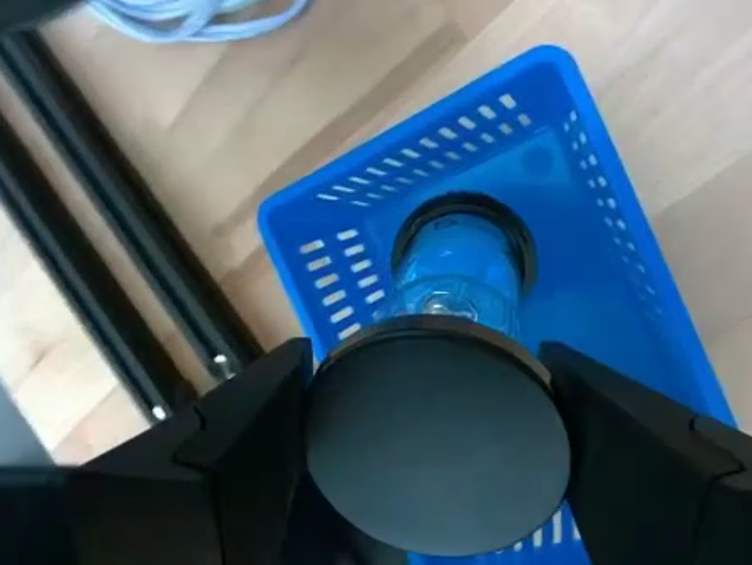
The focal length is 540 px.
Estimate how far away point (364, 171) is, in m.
0.182
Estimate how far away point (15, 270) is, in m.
0.334
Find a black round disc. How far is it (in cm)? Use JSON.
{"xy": [439, 453], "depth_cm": 8.7}
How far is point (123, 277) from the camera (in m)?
0.298
